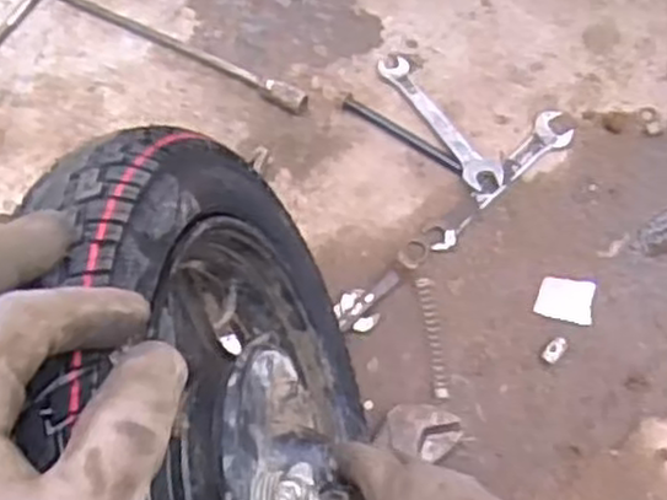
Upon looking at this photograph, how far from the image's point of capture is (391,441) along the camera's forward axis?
0.643 m

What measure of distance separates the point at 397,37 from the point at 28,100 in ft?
1.074

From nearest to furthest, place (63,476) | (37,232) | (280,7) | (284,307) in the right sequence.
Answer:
(63,476)
(37,232)
(284,307)
(280,7)

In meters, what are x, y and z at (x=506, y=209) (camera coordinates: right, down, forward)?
(0.141, -0.033, 0.717)

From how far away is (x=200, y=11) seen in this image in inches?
31.54

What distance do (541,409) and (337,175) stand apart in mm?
252

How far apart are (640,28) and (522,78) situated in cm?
11.7

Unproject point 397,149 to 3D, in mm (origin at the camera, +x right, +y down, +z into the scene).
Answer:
(54, -85, 745)

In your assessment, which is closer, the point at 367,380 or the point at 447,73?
the point at 367,380

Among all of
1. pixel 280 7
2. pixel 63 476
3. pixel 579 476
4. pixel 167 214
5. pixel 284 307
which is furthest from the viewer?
pixel 280 7

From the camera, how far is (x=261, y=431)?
441 mm

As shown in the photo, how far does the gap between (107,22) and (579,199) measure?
44.6cm

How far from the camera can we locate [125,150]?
1.305ft

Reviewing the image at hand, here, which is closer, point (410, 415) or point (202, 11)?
point (410, 415)

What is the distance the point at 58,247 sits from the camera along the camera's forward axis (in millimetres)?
331

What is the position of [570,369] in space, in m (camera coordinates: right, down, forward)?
(0.182, 0.091, 0.674)

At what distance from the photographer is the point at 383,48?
0.776m

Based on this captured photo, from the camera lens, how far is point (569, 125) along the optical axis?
73.6 cm

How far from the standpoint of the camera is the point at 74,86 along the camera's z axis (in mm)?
786

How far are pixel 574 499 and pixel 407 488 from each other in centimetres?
24.1

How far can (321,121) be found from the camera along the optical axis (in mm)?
758

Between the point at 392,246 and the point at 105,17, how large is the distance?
34.0cm

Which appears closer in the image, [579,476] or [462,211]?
[579,476]
